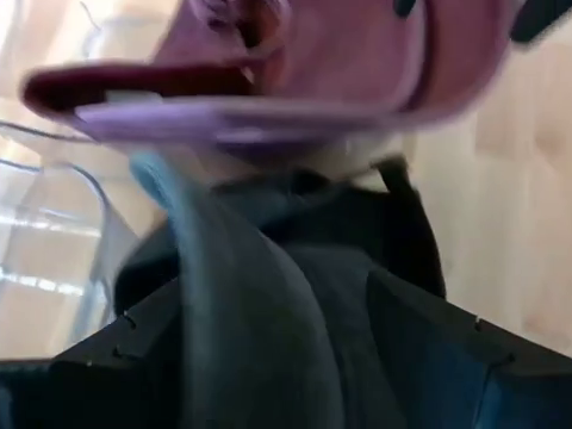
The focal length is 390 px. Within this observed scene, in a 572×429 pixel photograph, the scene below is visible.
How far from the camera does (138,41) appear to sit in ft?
1.024

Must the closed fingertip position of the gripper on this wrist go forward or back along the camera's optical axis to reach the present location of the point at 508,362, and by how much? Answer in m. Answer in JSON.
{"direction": "back", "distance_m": 0.048}

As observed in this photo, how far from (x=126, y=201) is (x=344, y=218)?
0.160 metres

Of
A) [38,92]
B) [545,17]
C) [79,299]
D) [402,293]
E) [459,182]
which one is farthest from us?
[459,182]

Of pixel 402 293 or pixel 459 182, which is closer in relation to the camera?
pixel 402 293

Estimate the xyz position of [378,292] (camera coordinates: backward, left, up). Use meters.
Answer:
(-0.099, -0.023, -0.020)

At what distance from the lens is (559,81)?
0.320 metres

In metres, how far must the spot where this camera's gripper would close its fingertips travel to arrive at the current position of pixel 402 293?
0.031

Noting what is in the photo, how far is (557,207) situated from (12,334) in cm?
39.5

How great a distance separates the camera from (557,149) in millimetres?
305

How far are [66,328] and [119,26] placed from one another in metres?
0.245

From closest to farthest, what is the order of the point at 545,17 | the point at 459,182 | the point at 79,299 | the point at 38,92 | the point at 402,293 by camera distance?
the point at 402,293 → the point at 545,17 → the point at 38,92 → the point at 79,299 → the point at 459,182

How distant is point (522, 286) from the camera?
27.6cm

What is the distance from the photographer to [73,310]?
0.255 m

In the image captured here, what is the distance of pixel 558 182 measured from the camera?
0.297 metres

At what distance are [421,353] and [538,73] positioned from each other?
0.328 m

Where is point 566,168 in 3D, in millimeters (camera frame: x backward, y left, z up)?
(-301, -208, 34)

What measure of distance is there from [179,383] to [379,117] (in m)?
0.115

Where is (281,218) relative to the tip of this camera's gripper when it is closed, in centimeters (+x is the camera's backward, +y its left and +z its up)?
(-10.5, 0.4, 1.8)

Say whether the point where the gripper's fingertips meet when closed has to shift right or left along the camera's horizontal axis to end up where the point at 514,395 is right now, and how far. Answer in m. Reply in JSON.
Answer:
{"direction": "right", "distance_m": 0.031}

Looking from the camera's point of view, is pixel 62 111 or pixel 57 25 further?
pixel 57 25

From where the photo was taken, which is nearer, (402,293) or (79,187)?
(402,293)

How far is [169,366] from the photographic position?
0.230 ft

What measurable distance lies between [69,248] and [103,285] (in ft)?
0.124

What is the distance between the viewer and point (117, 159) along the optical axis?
0.285 metres

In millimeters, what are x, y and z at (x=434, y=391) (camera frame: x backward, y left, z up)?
(-76, -29, -34)

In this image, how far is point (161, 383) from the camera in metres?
0.066
